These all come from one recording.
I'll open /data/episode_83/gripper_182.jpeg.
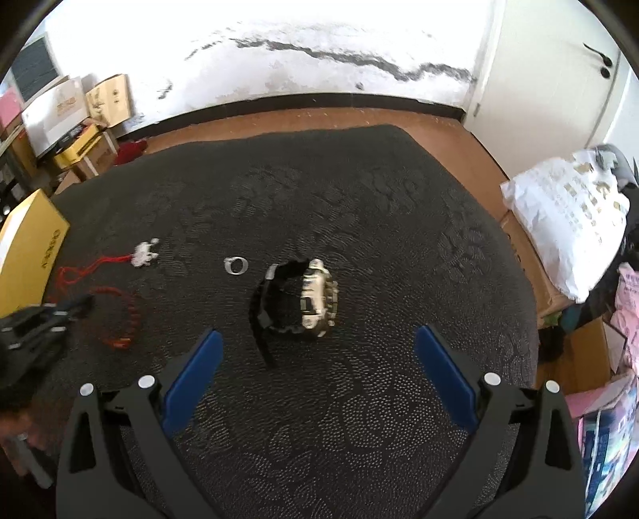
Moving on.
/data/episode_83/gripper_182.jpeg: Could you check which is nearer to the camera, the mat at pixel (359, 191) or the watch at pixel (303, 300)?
The watch

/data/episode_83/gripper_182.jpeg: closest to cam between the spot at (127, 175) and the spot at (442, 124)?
The spot at (127, 175)

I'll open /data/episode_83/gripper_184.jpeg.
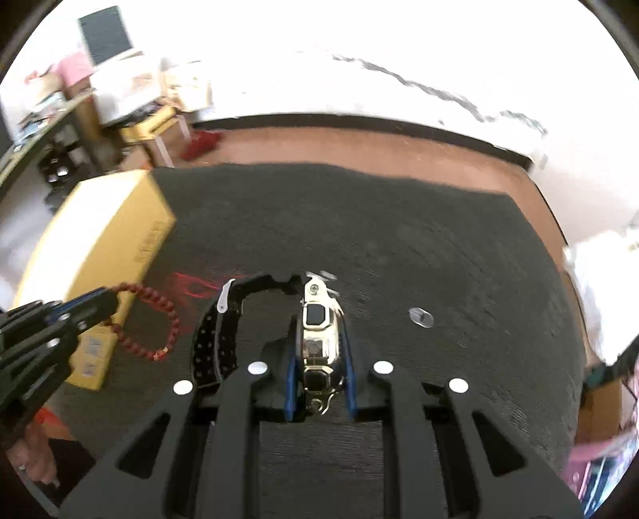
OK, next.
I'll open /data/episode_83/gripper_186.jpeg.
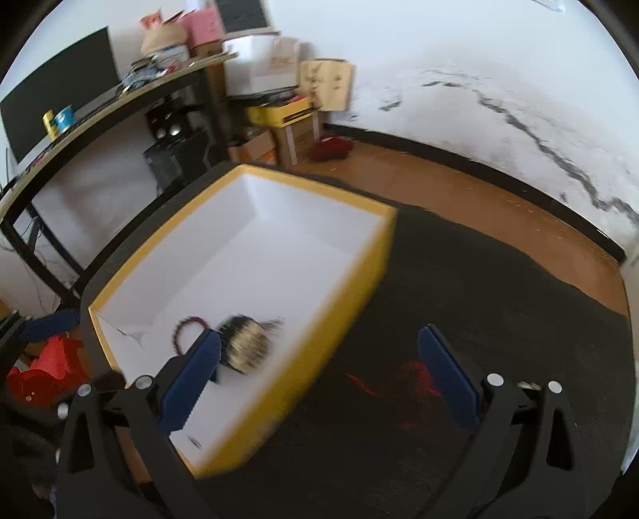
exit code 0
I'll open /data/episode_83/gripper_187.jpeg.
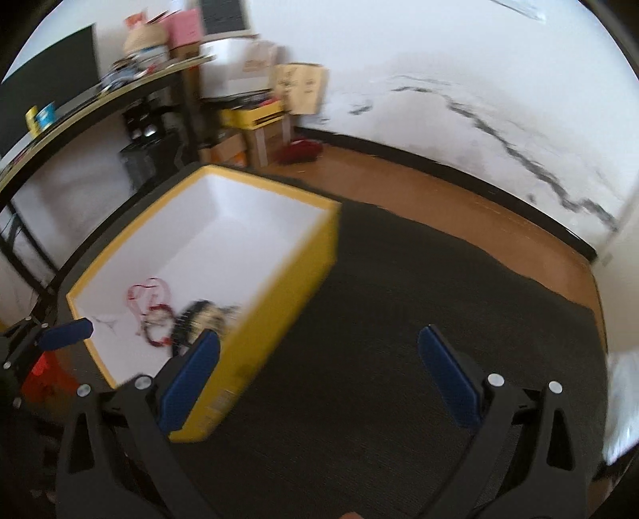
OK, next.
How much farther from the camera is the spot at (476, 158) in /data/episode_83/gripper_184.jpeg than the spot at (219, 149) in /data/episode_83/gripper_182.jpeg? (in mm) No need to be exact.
890 mm

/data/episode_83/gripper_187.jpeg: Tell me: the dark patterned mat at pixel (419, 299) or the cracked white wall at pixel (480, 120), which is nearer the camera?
The dark patterned mat

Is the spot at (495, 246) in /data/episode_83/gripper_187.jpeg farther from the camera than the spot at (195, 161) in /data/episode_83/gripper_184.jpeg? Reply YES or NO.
NO

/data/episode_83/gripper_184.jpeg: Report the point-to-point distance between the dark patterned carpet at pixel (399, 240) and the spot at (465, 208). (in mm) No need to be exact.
147 mm

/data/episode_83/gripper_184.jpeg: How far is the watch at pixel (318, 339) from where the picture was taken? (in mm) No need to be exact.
92 mm

